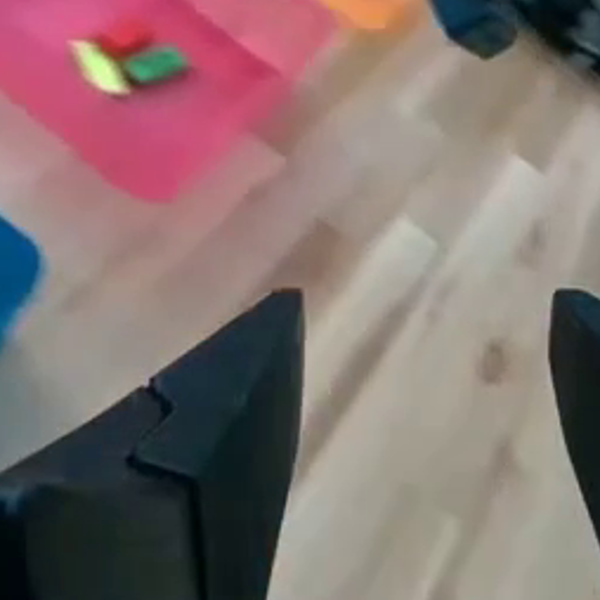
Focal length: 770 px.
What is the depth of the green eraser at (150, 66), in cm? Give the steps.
Physical size ≈ 4.3 cm
Edges: (125, 75), (184, 55)
Size in pixels = √((184 − 125)² + (75 − 55)²) = 62 px
Depth = focal length × physical size / size in pixels = 770 × 4.3 / 62 = 53.4 cm
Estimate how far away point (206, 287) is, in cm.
44.7
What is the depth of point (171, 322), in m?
0.425
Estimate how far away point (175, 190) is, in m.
0.467
